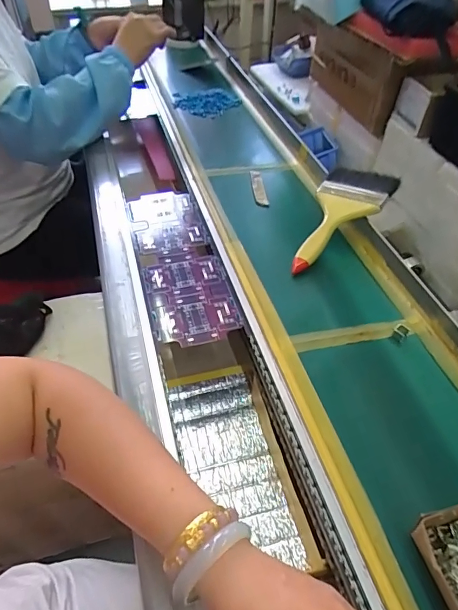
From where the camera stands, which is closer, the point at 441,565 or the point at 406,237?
the point at 441,565

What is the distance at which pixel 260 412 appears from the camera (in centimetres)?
53.4

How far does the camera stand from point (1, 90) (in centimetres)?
68.3

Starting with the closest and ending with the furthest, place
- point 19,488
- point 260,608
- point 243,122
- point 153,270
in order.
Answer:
point 260,608 < point 153,270 < point 19,488 < point 243,122

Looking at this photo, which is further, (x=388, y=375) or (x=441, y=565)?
(x=388, y=375)

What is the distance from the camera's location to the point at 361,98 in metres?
0.783

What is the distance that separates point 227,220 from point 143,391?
339mm

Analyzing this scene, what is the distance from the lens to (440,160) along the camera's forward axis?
0.640m

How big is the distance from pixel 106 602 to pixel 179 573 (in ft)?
0.926

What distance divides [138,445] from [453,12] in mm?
700

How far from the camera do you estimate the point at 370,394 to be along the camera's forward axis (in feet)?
1.495

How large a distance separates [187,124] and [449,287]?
0.601 m

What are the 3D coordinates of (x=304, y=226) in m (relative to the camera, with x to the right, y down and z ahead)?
(0.107, -0.108, 0.616)

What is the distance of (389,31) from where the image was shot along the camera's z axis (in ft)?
2.095

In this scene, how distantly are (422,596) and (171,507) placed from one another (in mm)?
215

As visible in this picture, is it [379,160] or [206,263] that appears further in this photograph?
[379,160]

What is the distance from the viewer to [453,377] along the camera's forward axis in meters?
0.455

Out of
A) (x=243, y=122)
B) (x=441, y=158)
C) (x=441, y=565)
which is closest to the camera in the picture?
(x=441, y=565)

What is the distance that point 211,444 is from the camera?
50.0 cm

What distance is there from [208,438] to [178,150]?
644mm

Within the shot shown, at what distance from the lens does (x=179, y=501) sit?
10.88 inches

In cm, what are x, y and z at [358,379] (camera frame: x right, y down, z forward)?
(14.0, 8.2, 46.2)

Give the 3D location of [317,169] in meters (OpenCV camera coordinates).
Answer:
(0.147, -0.224, 0.737)
